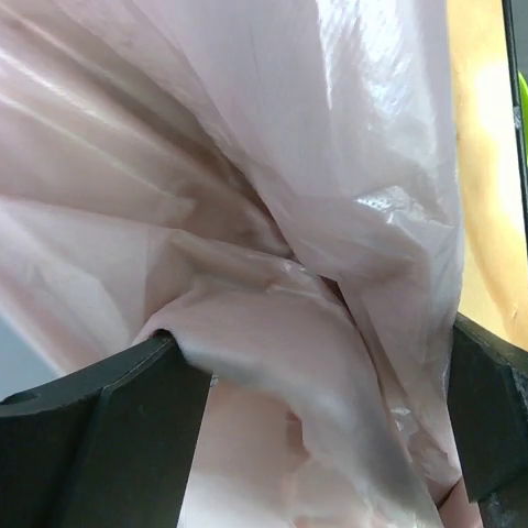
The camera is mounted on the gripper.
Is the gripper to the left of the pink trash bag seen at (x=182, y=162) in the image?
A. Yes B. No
B. No
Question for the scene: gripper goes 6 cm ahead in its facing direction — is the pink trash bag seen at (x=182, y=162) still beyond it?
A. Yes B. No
B. No
